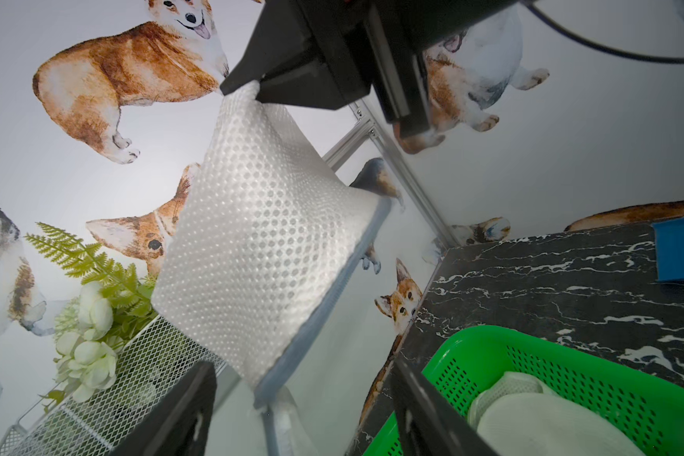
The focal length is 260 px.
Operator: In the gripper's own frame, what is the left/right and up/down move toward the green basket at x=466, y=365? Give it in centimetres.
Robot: Right by 25 cm, down by 28 cm.
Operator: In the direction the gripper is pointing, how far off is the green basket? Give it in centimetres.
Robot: 21 cm.
